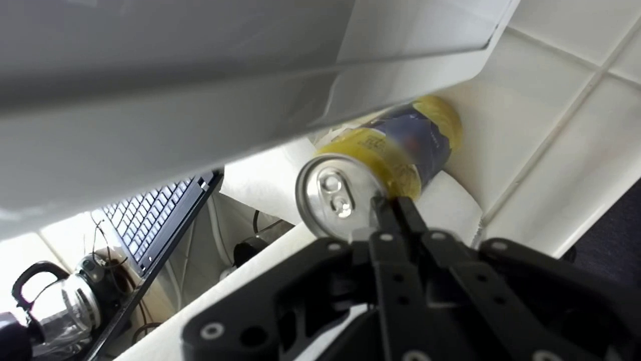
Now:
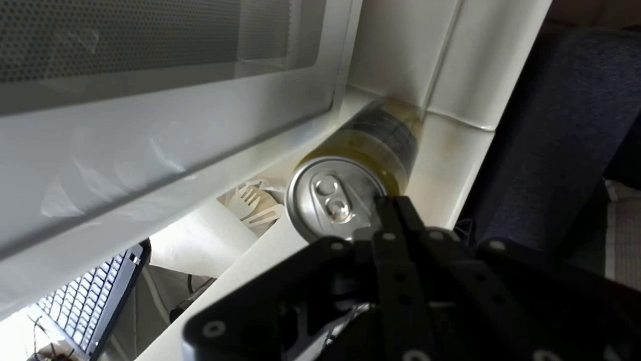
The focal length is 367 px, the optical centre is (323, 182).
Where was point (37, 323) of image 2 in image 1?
[98, 225]
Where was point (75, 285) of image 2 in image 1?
[140, 197]
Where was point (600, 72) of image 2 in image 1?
out of view
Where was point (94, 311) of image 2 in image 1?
[153, 227]
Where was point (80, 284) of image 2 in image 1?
[144, 197]
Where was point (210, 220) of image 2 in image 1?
[294, 156]
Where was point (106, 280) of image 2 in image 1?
[170, 199]
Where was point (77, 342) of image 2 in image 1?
[132, 252]
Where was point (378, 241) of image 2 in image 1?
on the gripper
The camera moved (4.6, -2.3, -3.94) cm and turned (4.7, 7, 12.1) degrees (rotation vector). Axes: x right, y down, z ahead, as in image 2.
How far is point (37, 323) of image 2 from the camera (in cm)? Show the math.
Same point in image 1: (98, 225)
Lens distortion: small
Corrected for the turn = (98, 225) rotated by (-4.7, -7, -12.1) degrees = (45, 318)
Shift in x = 45 − 37 = 8 px, too small to triangulate
Estimated depth ≈ 69.6 cm
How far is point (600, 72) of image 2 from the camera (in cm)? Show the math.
Same point in image 1: out of view, so can't triangulate
Estimated depth ≈ 47.2 cm
